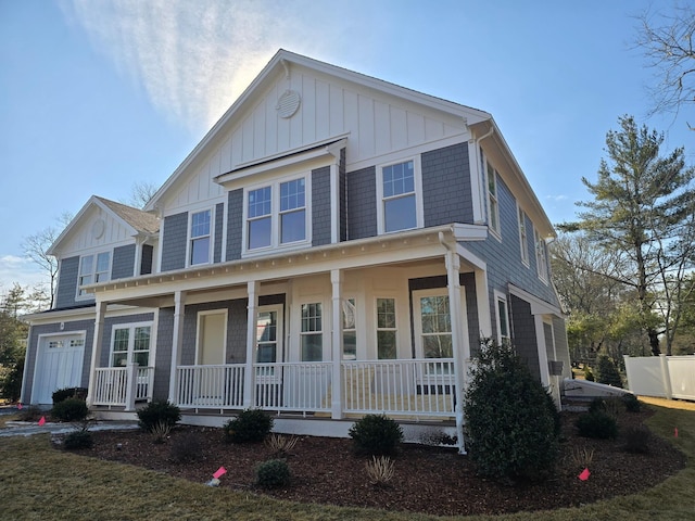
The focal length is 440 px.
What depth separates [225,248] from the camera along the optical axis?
1273cm

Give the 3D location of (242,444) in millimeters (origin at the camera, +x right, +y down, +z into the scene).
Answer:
(-1889, 3319, 7957)

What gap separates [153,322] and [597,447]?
12.9 meters

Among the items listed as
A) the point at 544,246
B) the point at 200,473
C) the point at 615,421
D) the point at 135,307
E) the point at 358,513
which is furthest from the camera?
the point at 544,246

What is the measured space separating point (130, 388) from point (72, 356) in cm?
756

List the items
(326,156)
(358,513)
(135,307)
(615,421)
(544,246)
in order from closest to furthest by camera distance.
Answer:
1. (358,513)
2. (615,421)
3. (326,156)
4. (135,307)
5. (544,246)

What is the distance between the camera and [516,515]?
4.73 m

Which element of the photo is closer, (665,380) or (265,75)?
(265,75)

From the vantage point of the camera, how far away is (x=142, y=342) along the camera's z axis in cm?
1488

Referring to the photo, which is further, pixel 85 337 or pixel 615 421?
pixel 85 337

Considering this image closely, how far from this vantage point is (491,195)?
36.2 ft

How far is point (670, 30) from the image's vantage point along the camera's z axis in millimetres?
10109

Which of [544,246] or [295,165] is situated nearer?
[295,165]

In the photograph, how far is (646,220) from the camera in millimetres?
23359

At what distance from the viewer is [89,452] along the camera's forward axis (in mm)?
7547

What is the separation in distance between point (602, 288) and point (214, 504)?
3471cm

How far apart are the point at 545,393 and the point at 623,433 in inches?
161

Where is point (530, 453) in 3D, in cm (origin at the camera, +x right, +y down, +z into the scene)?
(219, 231, 529)

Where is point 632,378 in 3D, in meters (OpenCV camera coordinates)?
(11.55, 4.77, 17.88)

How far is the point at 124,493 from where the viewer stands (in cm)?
543

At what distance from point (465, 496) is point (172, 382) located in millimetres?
7711

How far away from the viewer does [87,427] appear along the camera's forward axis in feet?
30.6

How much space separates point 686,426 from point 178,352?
40.2ft
